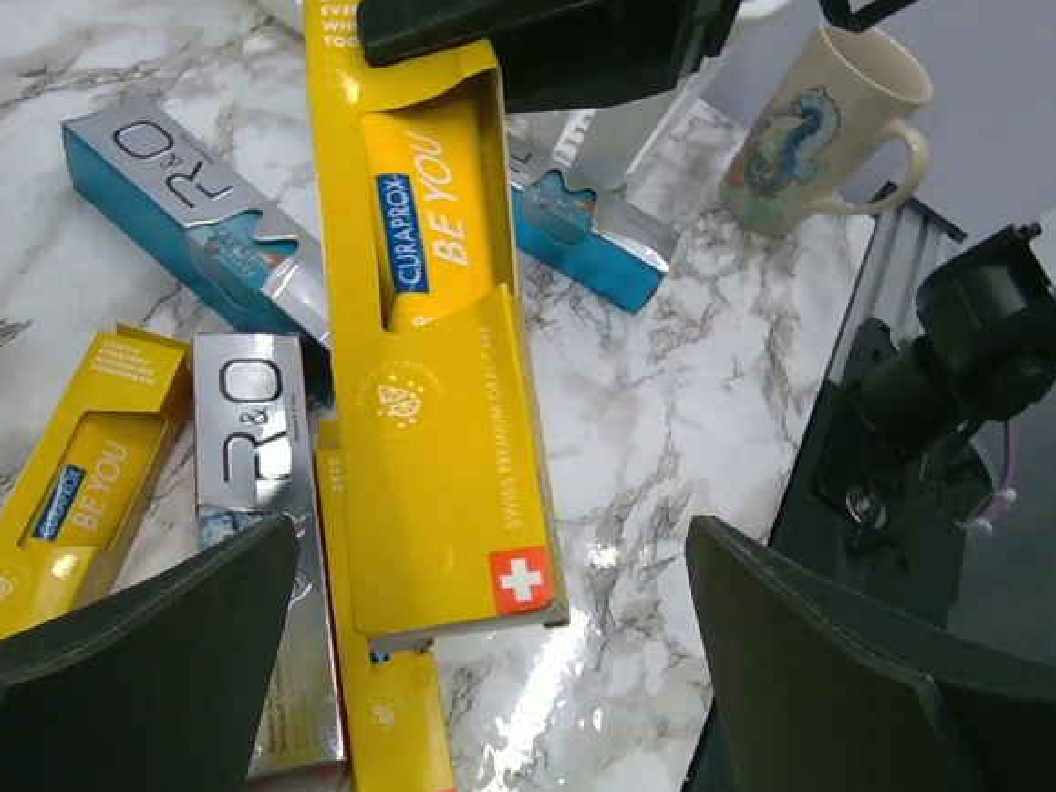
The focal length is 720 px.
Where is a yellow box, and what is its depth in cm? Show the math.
Location: (55, 548)
Endpoints: (19, 480), (131, 541)
Size in pixels = √((131 - 19)² + (541 - 480)²) = 128 px
True size ≈ 4.7 cm
Depth = focal length · true size / size in pixels = 720 · 4.7 / 128 = 26.4 cm
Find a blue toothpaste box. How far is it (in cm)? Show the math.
Location: (139, 168)
Endpoints: (180, 279), (256, 190)
Size in pixels = √((256 - 180)² + (279 - 190)²) = 117 px
True size ≈ 6.0 cm
Depth = focal length · true size / size in pixels = 720 · 6.0 / 117 = 36.9 cm
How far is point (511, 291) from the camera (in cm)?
15.5
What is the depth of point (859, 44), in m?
0.507
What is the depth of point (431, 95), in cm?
16.7
